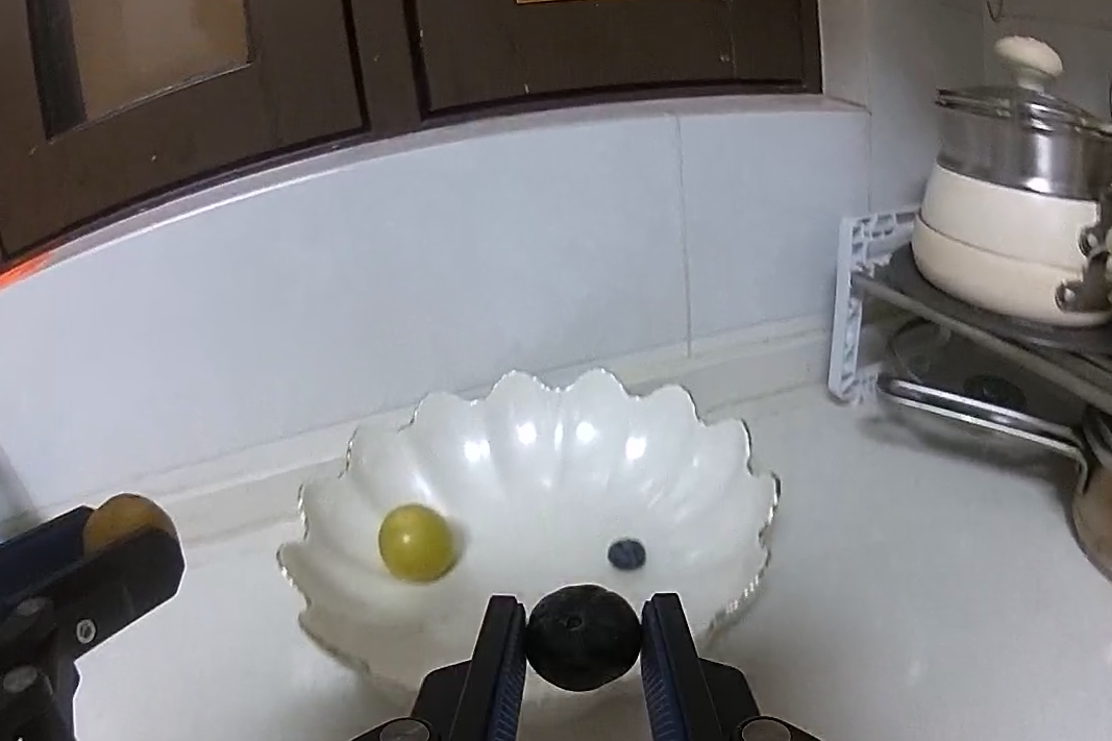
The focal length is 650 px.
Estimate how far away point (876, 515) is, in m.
0.405
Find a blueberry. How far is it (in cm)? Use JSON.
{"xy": [582, 628], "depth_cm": 11.4}
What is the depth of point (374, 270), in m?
0.413
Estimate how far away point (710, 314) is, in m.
0.510
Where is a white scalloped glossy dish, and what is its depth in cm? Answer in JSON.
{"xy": [541, 473], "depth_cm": 45.6}
